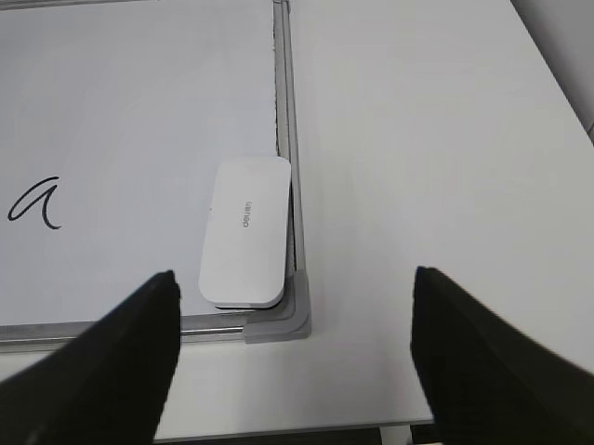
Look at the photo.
**What's the depth to point (510, 234)? Roughly is fine.**
38 centimetres

**What's the depth to point (512, 375)? Roughly is fine.**
7 centimetres

**What's the depth to the eraser @ (245, 231)? Roughly is fine.**
35 centimetres

**What's the depth to point (543, 26)? Roughly is fine.**
53 centimetres

**What's the depth to point (65, 371)? Roughly is fine.**
8 centimetres

